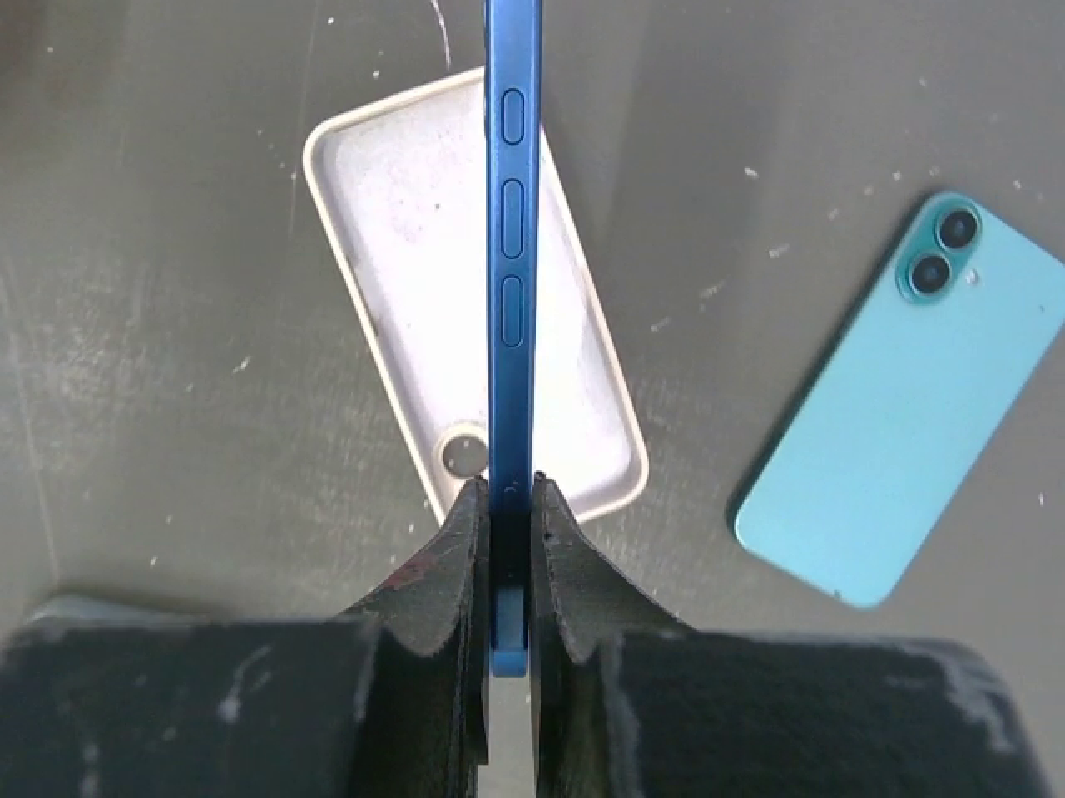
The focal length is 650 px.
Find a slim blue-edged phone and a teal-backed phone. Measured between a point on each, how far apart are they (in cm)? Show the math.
Slim blue-edged phone: pixel (513, 216), depth ≈ 9.8 cm
Teal-backed phone: pixel (899, 449), depth ≈ 24.1 cm
Offset across the image ≈ 14.7 cm
Depth offset = 24.1 - 9.8 = 14.3 cm
Straight-line distance = √(offset across the image² + depth offset²) = √(14.7² + 14.3²) = 20.5 cm
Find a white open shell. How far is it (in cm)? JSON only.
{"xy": [400, 250], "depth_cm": 21.8}
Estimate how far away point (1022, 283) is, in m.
0.23
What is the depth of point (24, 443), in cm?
21.9
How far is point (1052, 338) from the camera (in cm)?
24.0
